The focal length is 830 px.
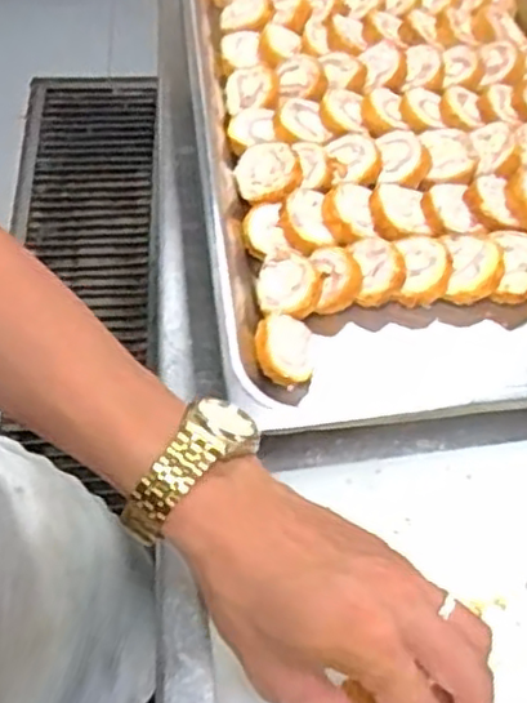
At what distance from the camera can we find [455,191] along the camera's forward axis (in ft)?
2.010

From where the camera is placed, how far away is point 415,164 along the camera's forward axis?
61.4 cm

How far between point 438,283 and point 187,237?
0.606 ft

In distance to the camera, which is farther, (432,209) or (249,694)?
(432,209)

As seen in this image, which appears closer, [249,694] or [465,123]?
[249,694]

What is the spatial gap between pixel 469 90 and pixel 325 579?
1.543ft

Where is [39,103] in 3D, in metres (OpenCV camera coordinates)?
(-0.562, -0.625, 2.080)

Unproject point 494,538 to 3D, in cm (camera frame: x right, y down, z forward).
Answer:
(13.4, 10.7, 48.1)

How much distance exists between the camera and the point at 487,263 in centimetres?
56.6

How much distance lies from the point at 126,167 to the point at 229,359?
1548 millimetres

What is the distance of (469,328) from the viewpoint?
0.580 meters

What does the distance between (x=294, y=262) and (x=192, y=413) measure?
0.212 m

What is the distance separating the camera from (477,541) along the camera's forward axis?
0.480m

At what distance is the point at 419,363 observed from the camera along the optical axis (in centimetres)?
57.7

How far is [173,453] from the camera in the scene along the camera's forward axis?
36.8cm

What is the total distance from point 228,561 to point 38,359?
0.121 m

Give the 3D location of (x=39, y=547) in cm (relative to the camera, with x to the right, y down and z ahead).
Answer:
(-12.5, 10.9, 47.4)

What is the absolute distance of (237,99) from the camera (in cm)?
67.3

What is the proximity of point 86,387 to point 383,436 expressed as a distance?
22.4 centimetres

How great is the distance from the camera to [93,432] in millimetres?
366
